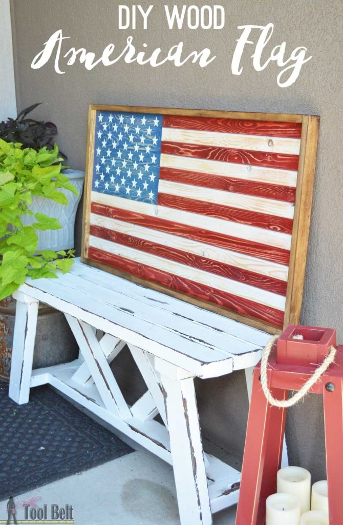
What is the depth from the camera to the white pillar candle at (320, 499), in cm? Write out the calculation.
Opposite edges: (326, 480), (326, 513)
Real size parallel to the image plane ≈ 9.7 cm
Apparent size = 513 − 480 = 33 px
Focal length ≈ 610 px
Distance = focal length × real size / apparent size = 610 × 9.7 / 33 = 179.3 cm
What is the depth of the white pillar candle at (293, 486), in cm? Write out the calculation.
Opposite edges: (302, 467), (302, 513)
Real size parallel to the image plane ≈ 13.6 cm
Apparent size = 513 − 467 = 46 px
Distance = focal length × real size / apparent size = 610 × 13.6 / 46 = 180.3 cm
